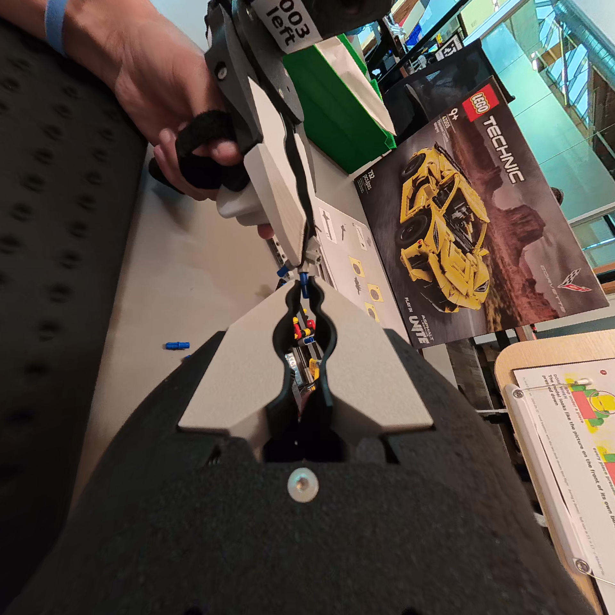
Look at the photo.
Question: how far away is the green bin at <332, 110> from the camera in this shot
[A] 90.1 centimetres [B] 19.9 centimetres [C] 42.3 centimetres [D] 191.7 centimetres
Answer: [C]

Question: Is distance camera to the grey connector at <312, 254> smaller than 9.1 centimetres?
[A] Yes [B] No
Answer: [B]

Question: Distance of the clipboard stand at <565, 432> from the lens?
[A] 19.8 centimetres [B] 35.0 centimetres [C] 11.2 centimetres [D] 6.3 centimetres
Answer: [B]

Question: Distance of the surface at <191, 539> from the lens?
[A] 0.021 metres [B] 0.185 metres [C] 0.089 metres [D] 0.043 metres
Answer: [D]

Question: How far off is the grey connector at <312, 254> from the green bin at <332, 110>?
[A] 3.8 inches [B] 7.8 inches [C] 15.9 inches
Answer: [C]

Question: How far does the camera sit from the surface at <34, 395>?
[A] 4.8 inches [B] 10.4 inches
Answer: [A]

